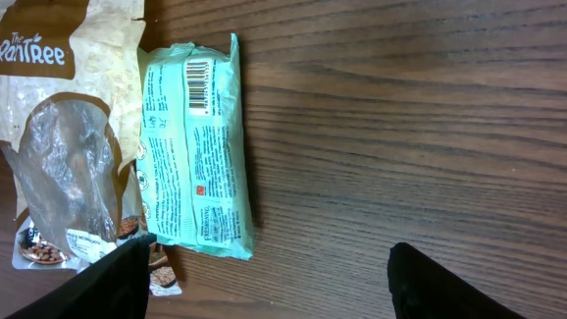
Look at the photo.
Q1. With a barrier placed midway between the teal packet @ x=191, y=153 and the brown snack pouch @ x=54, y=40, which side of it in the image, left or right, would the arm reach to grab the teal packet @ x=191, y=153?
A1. right

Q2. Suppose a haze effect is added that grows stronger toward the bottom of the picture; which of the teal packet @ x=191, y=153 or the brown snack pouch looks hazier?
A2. the teal packet

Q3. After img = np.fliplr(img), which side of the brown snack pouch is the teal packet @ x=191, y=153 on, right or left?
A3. left

